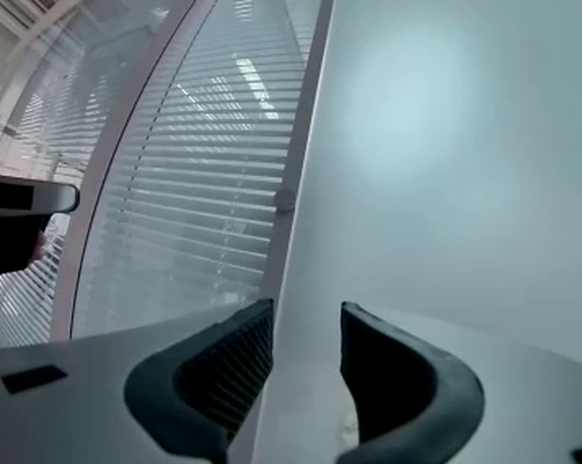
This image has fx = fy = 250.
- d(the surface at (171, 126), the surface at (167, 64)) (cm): 19.1
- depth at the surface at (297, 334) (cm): 31.0
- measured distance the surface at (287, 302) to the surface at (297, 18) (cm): 51.7
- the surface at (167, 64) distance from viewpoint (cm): 44.3
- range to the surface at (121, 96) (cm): 46.7
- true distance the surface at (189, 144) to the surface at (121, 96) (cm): 29.4
